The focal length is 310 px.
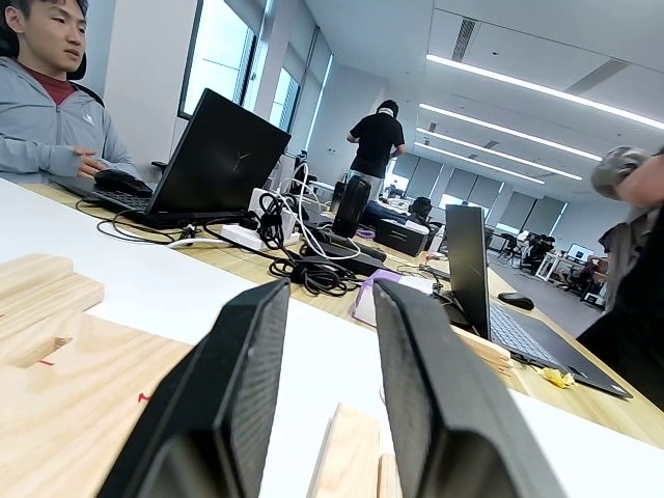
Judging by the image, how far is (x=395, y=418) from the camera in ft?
0.241

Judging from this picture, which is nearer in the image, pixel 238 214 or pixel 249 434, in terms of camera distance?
pixel 249 434

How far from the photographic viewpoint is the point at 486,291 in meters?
0.521

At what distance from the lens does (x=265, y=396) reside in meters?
0.071

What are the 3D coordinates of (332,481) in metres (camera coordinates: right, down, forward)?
(0.001, 0.122, 0.180)

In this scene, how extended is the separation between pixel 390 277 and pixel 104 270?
396 mm

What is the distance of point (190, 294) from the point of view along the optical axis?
0.374 m

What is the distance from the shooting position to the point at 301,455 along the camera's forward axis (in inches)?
8.54

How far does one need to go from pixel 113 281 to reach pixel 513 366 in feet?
1.862

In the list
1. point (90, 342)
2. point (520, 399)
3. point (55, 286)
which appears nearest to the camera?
point (90, 342)

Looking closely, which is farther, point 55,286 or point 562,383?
point 562,383

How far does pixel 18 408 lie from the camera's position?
0.522 ft

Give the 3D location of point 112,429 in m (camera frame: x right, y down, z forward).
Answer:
(-0.116, 0.085, 0.166)

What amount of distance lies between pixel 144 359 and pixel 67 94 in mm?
1167

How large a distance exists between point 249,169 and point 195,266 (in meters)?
0.378

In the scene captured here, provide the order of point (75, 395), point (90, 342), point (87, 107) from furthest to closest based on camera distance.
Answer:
point (87, 107), point (90, 342), point (75, 395)

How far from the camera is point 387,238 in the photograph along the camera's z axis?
50.89 inches

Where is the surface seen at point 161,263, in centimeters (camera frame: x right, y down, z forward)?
(-23.1, -0.7, 43.0)

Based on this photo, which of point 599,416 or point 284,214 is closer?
point 599,416

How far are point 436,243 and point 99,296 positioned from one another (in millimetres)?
1371

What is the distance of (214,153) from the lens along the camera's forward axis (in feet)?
1.981

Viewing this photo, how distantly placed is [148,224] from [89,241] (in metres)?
0.156

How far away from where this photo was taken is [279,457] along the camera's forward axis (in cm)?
21.1
